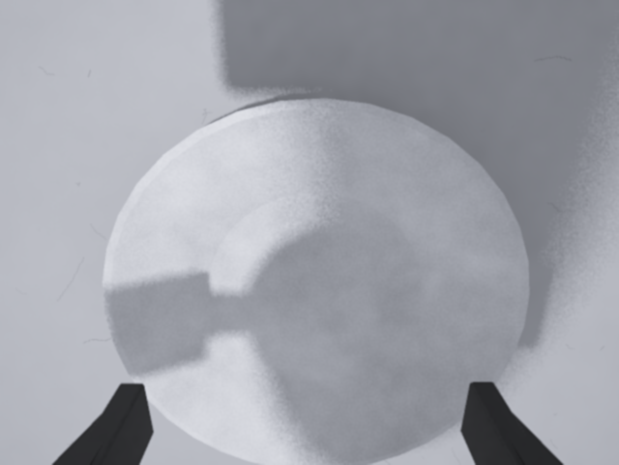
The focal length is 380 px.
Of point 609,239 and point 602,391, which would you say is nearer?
point 609,239

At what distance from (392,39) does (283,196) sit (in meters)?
0.072

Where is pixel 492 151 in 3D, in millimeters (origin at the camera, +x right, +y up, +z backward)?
(75, 33, -156)

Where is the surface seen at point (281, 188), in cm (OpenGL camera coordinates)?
(-1.1, 1.8, -15.5)

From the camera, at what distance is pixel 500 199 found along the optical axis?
0.138 metres

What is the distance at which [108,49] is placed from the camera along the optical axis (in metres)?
0.142

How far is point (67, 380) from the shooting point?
19.7cm

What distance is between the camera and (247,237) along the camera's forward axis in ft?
0.540

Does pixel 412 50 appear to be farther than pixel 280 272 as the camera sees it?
No

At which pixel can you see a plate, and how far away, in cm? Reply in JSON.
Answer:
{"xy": [315, 283], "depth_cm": 17.2}

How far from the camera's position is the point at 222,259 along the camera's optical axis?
16.8cm

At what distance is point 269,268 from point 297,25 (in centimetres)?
9.7

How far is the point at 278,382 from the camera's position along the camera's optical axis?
191 mm

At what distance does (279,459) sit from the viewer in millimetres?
185

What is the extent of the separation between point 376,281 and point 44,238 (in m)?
0.149

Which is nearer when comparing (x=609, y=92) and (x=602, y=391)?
(x=609, y=92)

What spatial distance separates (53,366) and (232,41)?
0.180 metres

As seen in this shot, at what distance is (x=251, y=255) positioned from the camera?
16.8 centimetres
